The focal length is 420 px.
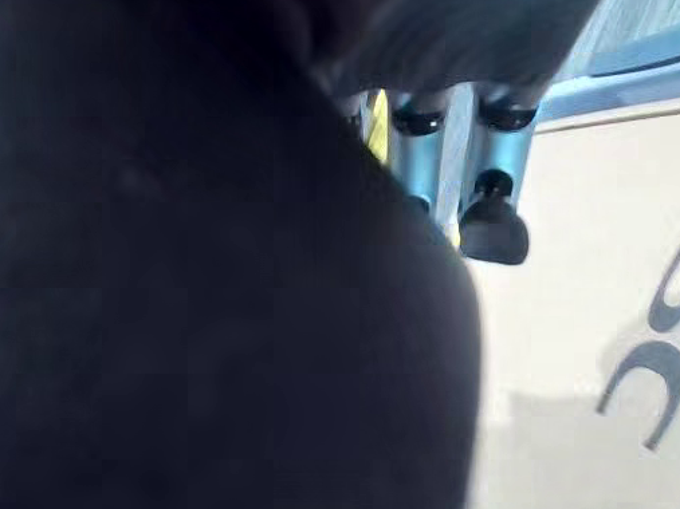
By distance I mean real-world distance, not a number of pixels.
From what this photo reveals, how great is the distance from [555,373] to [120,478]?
344 mm

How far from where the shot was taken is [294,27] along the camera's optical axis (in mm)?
65

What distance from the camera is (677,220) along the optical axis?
0.294 m

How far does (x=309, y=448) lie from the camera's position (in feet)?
0.171

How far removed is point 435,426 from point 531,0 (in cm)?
6.8

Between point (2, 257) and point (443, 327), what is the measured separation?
0.058 m

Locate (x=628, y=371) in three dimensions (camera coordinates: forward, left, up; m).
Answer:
(0.278, -0.189, -0.078)

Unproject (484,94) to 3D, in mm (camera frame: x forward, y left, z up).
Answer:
(95, -31, 34)

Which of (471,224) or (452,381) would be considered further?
(471,224)

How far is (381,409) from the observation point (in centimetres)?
5.9

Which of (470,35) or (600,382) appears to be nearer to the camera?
(470,35)

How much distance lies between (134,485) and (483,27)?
0.083 meters

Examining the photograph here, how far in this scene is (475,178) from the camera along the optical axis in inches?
4.57

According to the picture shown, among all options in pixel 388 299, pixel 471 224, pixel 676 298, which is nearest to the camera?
pixel 388 299

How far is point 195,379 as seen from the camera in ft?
0.159

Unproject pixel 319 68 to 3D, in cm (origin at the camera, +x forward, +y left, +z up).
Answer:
(7.3, 0.3, 3.0)

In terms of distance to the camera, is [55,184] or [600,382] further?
[600,382]

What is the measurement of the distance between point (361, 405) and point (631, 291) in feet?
1.033

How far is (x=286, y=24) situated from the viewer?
64 mm

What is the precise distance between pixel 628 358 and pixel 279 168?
0.309 metres

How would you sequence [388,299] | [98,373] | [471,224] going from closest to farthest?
[98,373]
[388,299]
[471,224]

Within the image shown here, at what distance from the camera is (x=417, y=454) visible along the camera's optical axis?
0.060 metres

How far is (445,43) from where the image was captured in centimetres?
7.7
